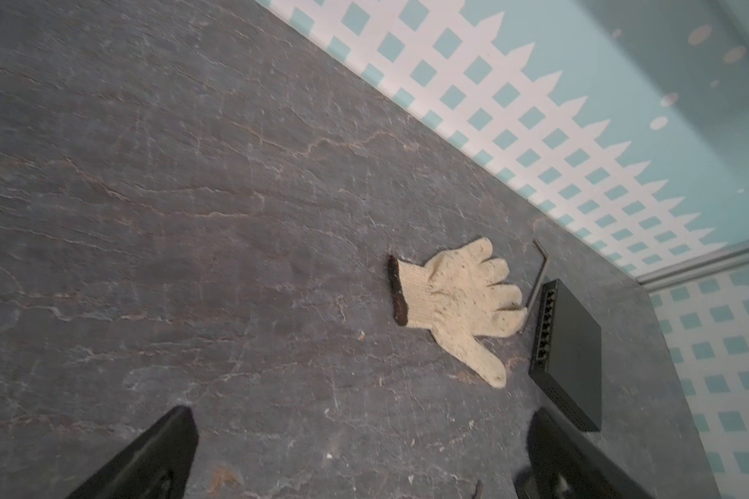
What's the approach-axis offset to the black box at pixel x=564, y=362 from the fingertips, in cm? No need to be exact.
24

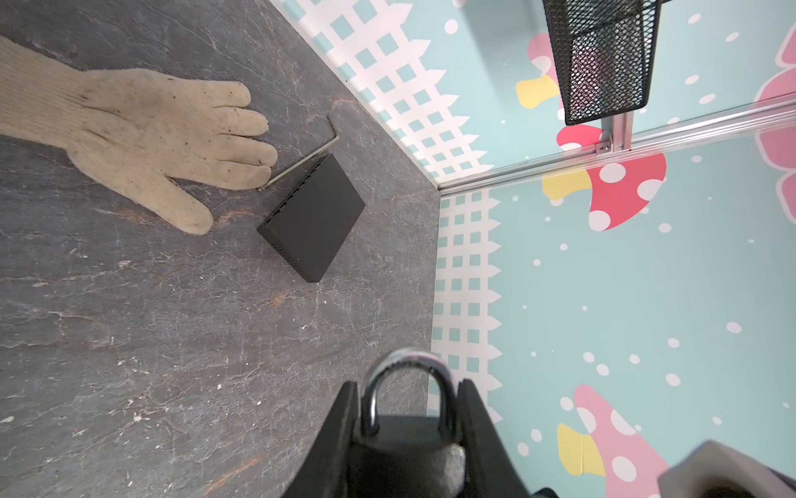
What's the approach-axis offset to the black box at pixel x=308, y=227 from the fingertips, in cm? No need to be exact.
29

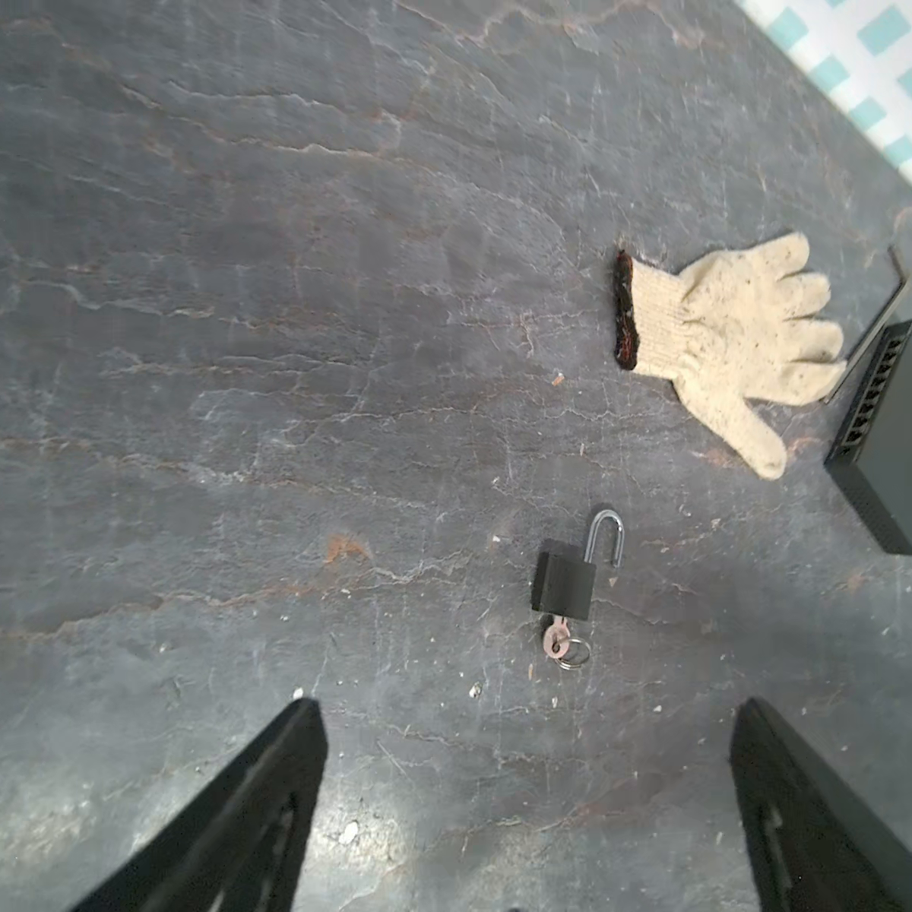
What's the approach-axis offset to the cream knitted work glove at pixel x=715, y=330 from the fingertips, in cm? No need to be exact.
27

